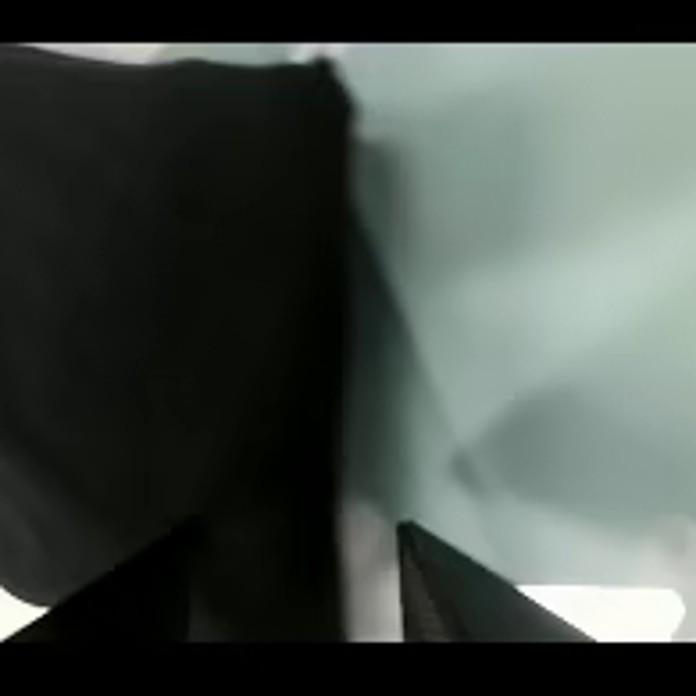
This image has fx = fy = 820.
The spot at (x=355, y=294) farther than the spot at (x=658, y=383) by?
about 3.5 centimeters
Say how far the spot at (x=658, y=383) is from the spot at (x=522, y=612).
about 4.6 centimeters
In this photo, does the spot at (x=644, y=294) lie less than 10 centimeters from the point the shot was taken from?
no
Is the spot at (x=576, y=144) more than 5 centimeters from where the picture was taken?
yes
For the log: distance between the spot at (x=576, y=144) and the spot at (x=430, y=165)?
about 2.6 centimeters
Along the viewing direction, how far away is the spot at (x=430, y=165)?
about 14.2 centimeters
